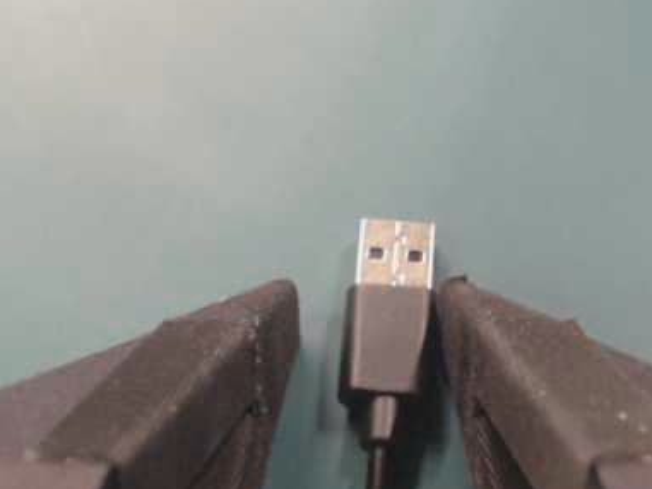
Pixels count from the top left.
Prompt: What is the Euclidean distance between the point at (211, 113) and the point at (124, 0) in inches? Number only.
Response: 1.0

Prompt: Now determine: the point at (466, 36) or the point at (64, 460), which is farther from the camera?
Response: point at (466, 36)

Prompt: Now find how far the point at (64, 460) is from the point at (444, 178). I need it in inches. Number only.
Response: 3.5

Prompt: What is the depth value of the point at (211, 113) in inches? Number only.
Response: 6.6

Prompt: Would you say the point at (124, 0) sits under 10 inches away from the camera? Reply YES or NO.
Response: YES

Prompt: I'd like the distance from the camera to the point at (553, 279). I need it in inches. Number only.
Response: 6.0

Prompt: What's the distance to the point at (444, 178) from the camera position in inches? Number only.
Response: 6.3

